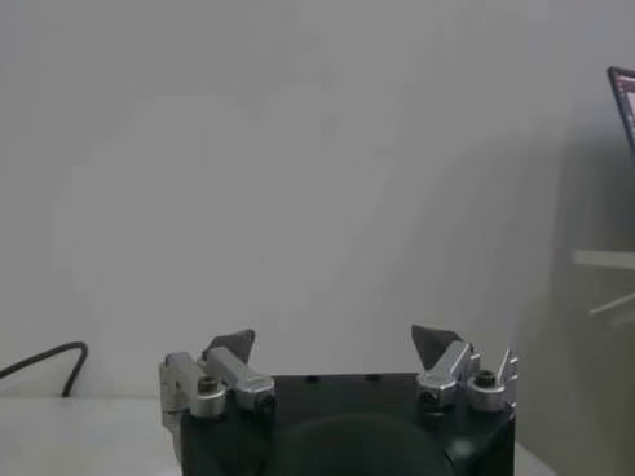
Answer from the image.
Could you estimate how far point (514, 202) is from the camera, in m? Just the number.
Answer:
0.593
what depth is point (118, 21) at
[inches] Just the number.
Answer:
19.5
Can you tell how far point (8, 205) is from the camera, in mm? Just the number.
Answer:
487
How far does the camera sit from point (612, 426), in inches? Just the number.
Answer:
24.4
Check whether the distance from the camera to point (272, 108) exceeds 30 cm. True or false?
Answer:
True.
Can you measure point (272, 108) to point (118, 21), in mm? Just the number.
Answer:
199
